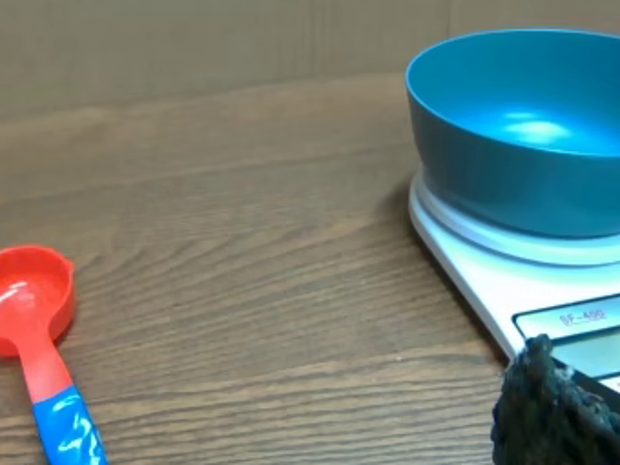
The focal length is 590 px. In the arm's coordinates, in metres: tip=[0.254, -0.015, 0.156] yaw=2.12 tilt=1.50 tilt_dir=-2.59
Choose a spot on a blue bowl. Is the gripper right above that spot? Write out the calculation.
Blue bowl: pixel (578, 123)
Spot straight below the gripper: below the image
Error right in the image ≈ 0.224 m
Error up in the image ≈ 0.288 m
Image right, in the arm's axes = (cos(yaw), sin(yaw)) = (cos(2.12), sin(2.12)) = (-0.522, 0.853)
Image up, in the arm's axes = (-sin(yaw), cos(yaw)) = (-0.853, -0.522)
Move = error right × image right + error up × image up = 0.224 × (-0.522, 0.853) + 0.288 × (-0.853, -0.522) = (-0.363, 0.041) m
Target = tip + move = (0.254, -0.015) + (-0.363, 0.041) = (-0.109, 0.026) m
Distance to move = √((-0.363)² + 0.041²) = 0.365 m
Lined up (within 0.02 m)? 0.365 ≥ 0.02, so no
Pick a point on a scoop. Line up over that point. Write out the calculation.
Scoop: pixel (15, 292)
Spot straight below the gripper: below the image
Error right in the image ≈ -0.136 m
Error up in the image ≈ 0.198 m
Image right, in the arm's axes = (cos(yaw), sin(yaw)) = (cos(2.12), sin(2.12)) = (-0.522, 0.853)
Image up, in the arm's axes = (-sin(yaw), cos(yaw)) = (-0.853, -0.522)
Move = error right × image right + error up × image up = -0.136 × (-0.522, 0.853) + 0.198 × (-0.853, -0.522) = (-0.098, -0.219) m
Target = tip + move = (0.254, -0.015) + (-0.098, -0.219) = (0.156, -0.234) m
Distance to move = √((-0.098)² + (-0.219)²) = 0.240 m
Lined up to begin with (within 0.02 m)? 0.240 ≥ 0.02, so no
